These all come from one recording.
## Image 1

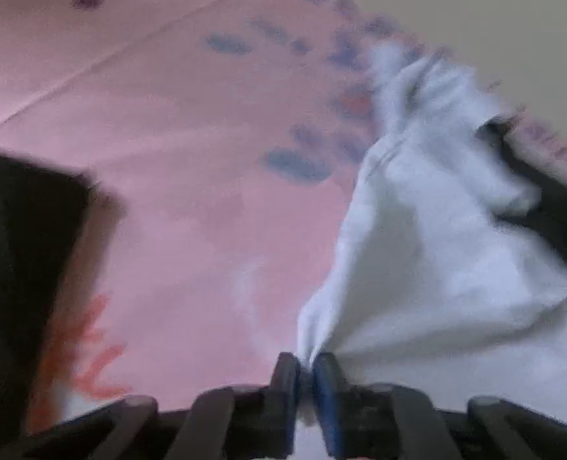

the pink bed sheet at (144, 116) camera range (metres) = 0.266
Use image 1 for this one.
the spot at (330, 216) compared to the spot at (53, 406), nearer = spot at (53, 406)
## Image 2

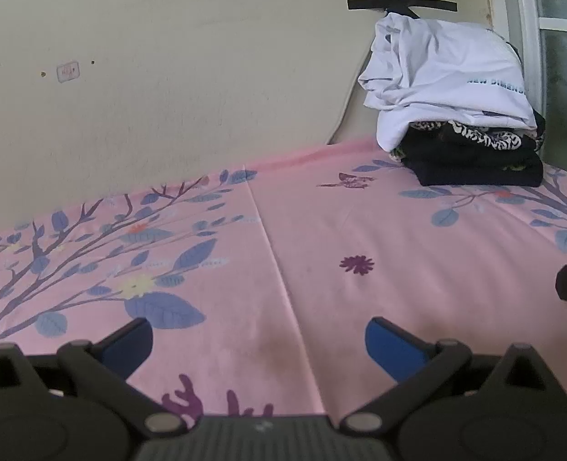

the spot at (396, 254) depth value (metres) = 0.246
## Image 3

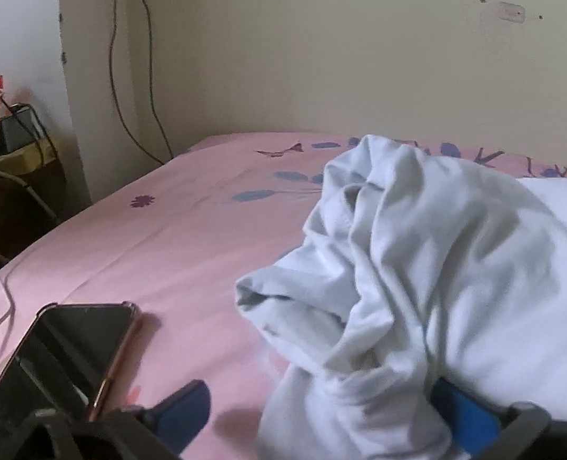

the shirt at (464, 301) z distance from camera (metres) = 0.147
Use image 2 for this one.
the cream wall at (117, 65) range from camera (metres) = 0.368
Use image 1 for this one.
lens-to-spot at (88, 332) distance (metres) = 0.182
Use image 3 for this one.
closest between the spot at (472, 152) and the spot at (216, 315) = spot at (216, 315)
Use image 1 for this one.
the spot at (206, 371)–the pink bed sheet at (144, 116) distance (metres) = 0.149
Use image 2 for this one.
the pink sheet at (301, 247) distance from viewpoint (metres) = 0.275
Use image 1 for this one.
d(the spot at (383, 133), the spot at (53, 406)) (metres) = 0.275
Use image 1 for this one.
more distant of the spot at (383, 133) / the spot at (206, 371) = spot at (383, 133)
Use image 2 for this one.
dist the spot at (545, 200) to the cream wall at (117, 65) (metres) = 0.536
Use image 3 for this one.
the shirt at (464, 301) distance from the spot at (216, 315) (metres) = 0.129
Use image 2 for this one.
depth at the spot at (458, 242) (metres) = 0.250
